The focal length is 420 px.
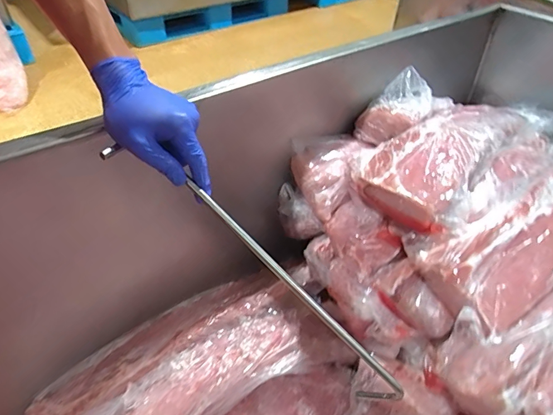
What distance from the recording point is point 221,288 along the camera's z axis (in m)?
0.787

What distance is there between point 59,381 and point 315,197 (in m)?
0.485

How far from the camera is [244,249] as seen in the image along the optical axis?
0.851 m

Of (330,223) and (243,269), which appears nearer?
(330,223)

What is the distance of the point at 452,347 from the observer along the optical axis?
0.511 m

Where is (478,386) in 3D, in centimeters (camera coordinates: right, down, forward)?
(23.8, 21.2, 47.8)

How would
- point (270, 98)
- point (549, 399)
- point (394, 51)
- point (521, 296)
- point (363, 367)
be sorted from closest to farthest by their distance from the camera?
point (549, 399)
point (521, 296)
point (363, 367)
point (270, 98)
point (394, 51)

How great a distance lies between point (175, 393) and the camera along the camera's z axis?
62.5cm

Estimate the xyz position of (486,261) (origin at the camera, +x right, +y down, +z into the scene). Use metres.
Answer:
(0.268, 0.069, 0.516)

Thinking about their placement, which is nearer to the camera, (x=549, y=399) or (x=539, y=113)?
(x=549, y=399)

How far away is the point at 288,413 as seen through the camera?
2.197 feet

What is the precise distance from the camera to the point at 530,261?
1.688 ft

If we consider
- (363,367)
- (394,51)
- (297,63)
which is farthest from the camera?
(394,51)

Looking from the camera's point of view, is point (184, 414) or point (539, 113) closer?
point (184, 414)

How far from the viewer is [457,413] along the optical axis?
0.614m

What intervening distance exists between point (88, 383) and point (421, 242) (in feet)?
1.777

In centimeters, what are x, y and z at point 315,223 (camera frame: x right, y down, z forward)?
(6.6, 2.7, 70.0)

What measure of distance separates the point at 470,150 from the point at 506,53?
0.451m

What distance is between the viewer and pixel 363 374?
25.93 inches

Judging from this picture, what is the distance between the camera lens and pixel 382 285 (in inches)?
23.79

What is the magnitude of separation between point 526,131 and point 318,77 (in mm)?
400

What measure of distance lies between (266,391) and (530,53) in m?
0.835

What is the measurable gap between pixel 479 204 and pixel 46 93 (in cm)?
186.7
